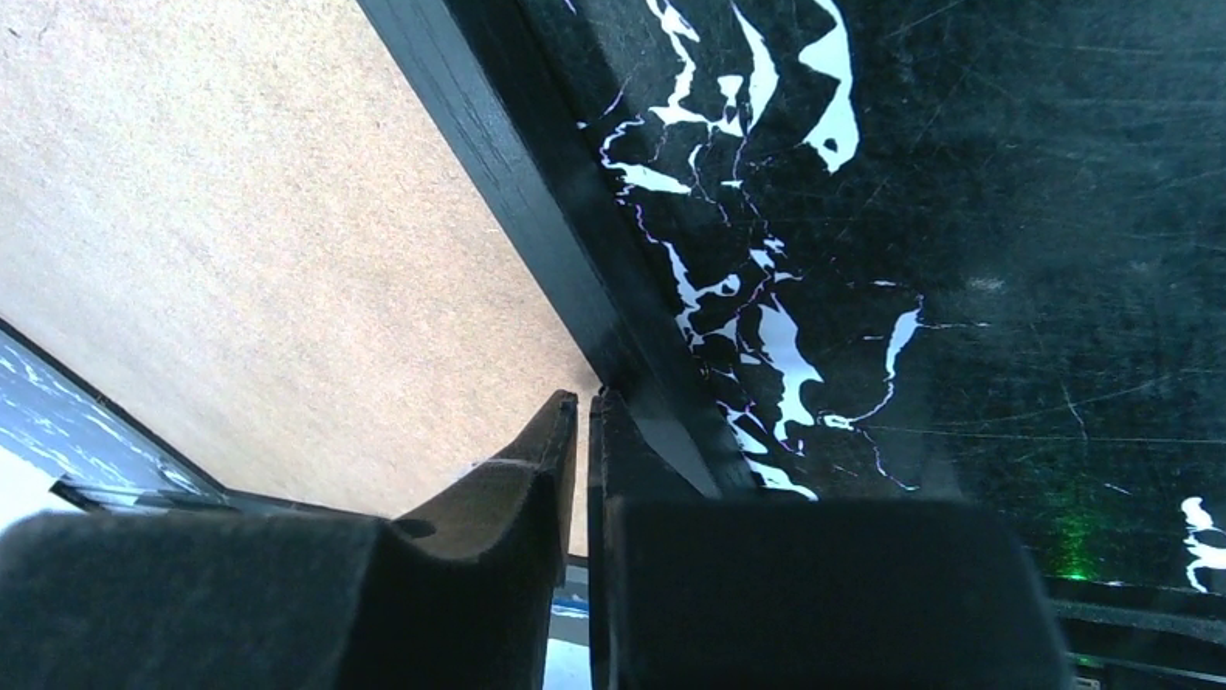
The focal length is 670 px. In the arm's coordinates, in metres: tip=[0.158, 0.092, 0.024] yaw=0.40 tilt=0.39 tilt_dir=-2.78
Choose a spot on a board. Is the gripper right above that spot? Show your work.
Board: pixel (191, 210)
Going straight down, the gripper lands at: (596, 371)
Offset right in the picture: about -0.109 m
Offset up in the picture: about 0.016 m
Picture right, in the arm's axes = (cos(yaw), sin(yaw)) = (cos(0.40), sin(0.40)) = (0.921, 0.389)
Picture up, in the arm's axes = (-sin(yaw), cos(yaw)) = (-0.389, 0.921)
Move = offset right * picture right + offset up * picture up = -0.109 * (0.921, 0.389) + 0.016 * (-0.389, 0.921) = (-0.107, -0.028) m
New position = tip + move = (0.158, 0.092) + (-0.107, -0.028) = (0.051, 0.064) m
Distance to move = sqrt((-0.107)^2 + (-0.028)^2) = 0.111 m
Lined up (within 0.02 m)? 0.111 >= 0.02, so no
